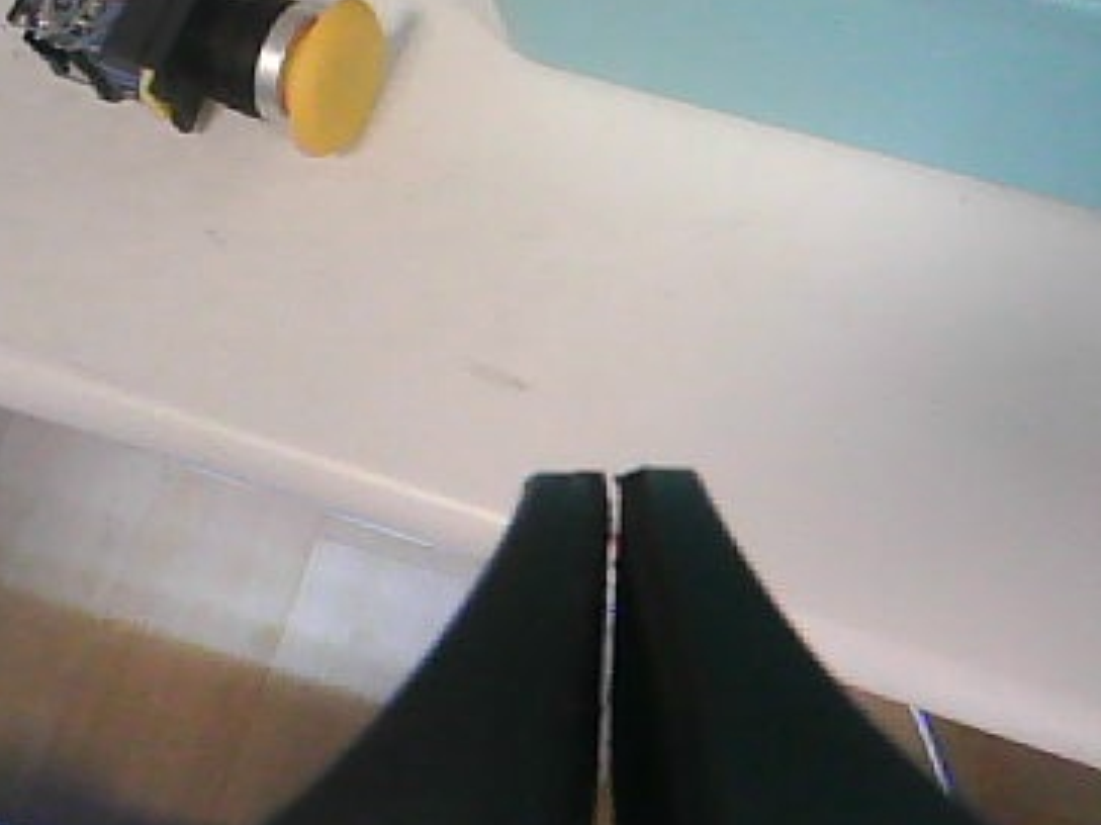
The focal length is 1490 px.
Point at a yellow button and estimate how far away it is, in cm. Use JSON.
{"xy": [335, 71], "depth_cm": 35.6}
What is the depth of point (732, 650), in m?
0.09
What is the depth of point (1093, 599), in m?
0.34
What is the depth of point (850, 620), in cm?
33.8
